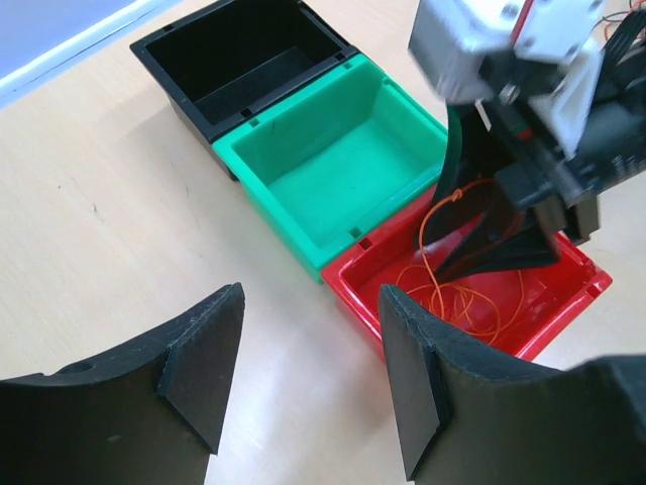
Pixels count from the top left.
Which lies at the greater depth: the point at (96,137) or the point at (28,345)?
point at (96,137)
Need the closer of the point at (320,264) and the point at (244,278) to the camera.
point at (320,264)
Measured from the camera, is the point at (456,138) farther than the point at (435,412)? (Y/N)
Y
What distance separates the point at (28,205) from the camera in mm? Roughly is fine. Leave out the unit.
339
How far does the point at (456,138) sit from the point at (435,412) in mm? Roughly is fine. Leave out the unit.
171
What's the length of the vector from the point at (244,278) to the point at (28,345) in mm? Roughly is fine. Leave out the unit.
168
